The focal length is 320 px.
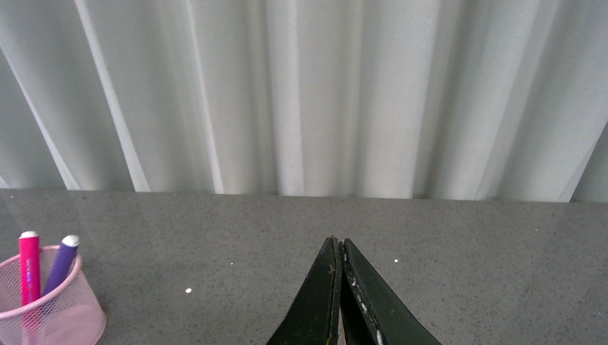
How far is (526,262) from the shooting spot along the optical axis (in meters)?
0.445

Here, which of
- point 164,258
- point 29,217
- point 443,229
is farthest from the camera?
point 29,217

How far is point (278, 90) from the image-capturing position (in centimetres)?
51.4

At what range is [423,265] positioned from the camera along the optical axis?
0.444 m

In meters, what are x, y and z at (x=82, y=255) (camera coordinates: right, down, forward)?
(-0.325, 0.122, 0.475)

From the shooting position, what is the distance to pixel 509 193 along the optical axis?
618mm

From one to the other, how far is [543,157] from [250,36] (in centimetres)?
53.7

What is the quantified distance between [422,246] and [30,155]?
28.92 inches

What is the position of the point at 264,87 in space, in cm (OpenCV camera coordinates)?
(-6.6, -14.1, 54.2)

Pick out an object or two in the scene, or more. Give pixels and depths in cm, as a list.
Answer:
- pink cup [46,315]: 29.7 cm

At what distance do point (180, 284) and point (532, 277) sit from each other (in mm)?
463

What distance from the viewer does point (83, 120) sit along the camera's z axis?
58.1cm

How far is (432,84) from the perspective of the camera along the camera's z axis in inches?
19.90

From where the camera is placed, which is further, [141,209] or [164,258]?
[141,209]

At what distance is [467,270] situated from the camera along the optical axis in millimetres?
433

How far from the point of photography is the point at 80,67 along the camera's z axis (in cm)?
54.3

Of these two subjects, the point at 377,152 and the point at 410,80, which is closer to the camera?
the point at 410,80

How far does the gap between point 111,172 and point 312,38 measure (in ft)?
1.556
